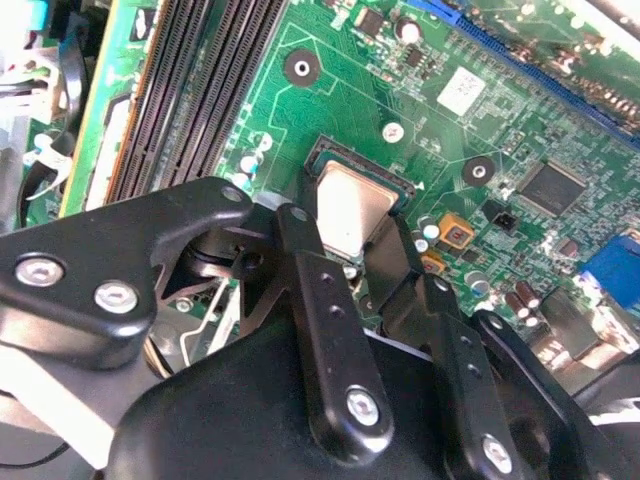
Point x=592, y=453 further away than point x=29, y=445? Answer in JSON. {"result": false}
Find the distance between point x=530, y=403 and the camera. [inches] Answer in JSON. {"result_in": 3.9}
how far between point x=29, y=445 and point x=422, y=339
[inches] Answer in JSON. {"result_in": 9.1}
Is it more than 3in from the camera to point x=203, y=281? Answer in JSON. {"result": true}
